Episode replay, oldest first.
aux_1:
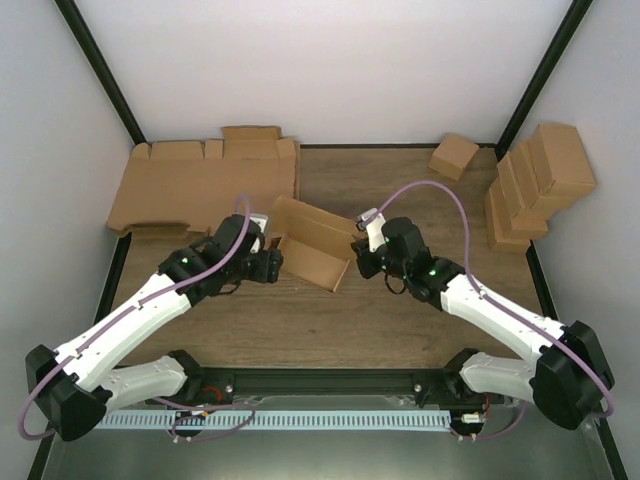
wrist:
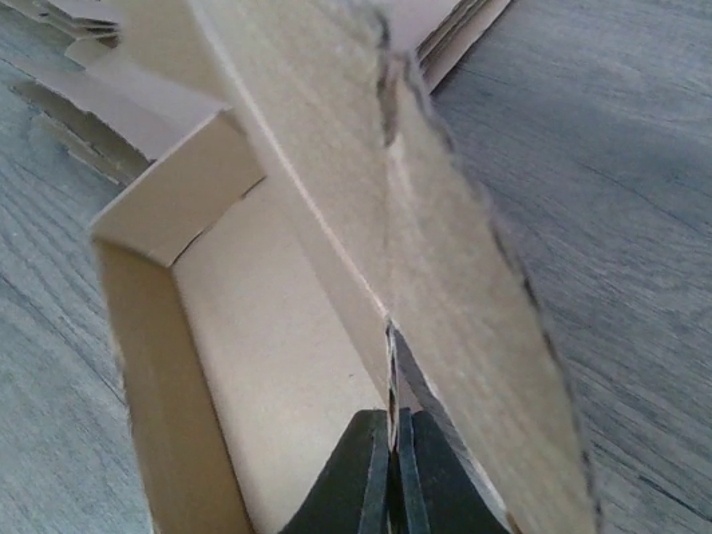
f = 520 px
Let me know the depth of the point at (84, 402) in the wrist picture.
292 millimetres.

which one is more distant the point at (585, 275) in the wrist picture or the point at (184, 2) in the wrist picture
The point at (585, 275) in the wrist picture.

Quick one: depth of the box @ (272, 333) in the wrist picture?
252 millimetres.

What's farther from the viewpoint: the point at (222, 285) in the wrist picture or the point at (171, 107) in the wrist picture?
The point at (171, 107) in the wrist picture.

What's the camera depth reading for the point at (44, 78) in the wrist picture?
339 millimetres.

